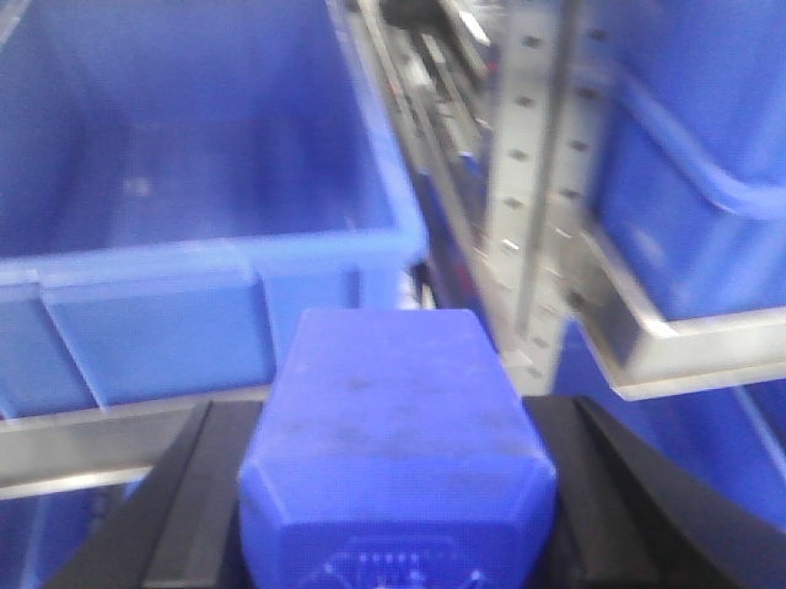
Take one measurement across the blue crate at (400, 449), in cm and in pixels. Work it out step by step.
Real size ≈ 3.8 cm
Edges: (248, 449), (543, 449)
Size in pixels = 543 - 248 = 295 px
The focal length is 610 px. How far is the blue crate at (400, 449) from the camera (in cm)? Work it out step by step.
Distance = focal length × real size / size in pixels = 610 × 3.8 / 295 = 7.9 cm
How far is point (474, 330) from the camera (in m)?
0.113
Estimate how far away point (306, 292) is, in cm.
42.3
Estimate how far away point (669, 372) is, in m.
0.576
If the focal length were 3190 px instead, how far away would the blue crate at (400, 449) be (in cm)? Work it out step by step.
Distance = focal length × real size / size in pixels = 3190 × 3.8 / 295 = 41.1 cm
